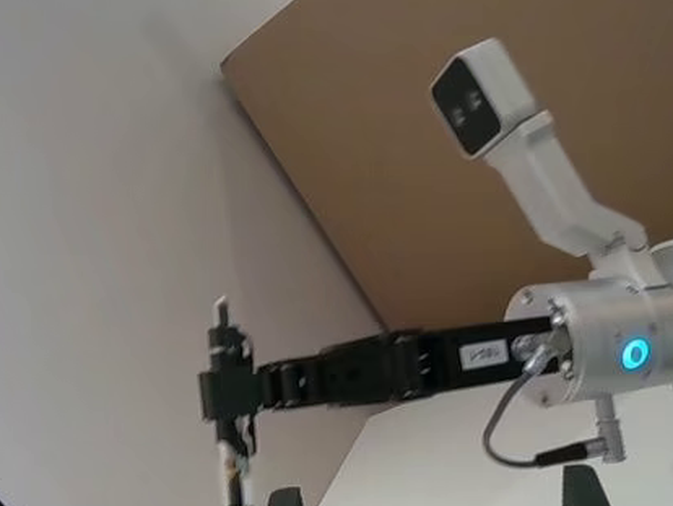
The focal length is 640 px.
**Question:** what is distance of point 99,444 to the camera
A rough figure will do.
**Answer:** around 56 cm

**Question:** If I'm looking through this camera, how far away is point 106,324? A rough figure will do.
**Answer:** around 61 cm

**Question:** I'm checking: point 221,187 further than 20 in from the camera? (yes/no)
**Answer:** yes

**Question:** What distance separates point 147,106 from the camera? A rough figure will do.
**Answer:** around 72 cm

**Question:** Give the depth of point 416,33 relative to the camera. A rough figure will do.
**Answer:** around 71 cm

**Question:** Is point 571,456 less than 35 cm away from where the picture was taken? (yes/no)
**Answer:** yes

